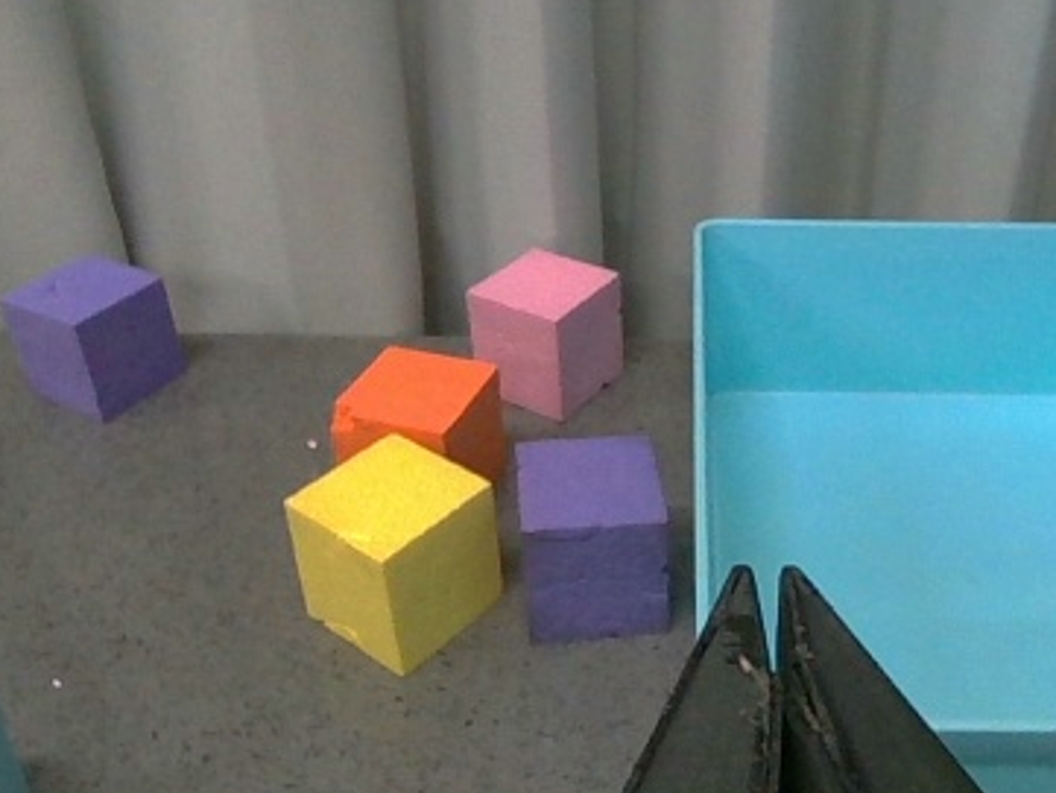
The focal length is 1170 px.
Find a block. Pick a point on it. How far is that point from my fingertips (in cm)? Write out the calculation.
Where the fingertips would meet: at (730, 598), depth ≈ 10.0 cm
Block: at (393, 534), depth ≈ 44.1 cm
Forward = object depth − fingertip depth = 44.1 − 10.0 = 34.1 cm
Right of the fingertips ≈ -10.1 cm
Down from the fingertips ≈ 5.2 cm
Straight-line distance = √(forward² + right² + down²) = √(34.1² + (-10.1)² + 5.2²) = 35.9 cm
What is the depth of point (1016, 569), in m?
0.512
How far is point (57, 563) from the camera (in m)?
0.525
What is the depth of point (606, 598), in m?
0.468
